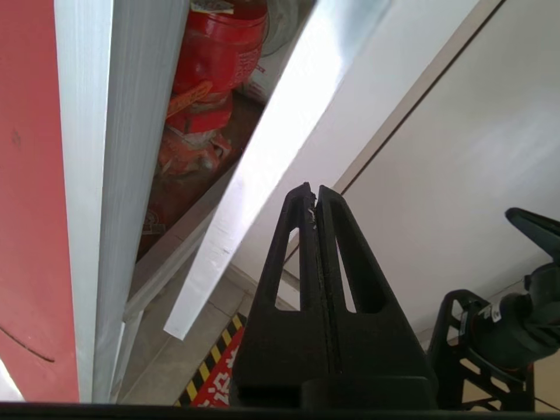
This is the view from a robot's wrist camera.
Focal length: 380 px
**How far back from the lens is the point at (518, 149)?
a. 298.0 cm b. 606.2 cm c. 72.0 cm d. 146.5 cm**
c. 72.0 cm

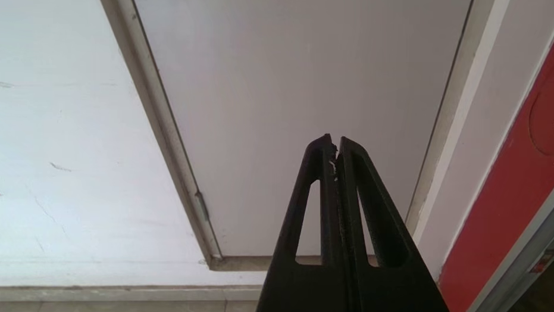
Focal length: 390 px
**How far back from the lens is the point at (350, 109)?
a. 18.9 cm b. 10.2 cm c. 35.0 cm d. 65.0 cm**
d. 65.0 cm

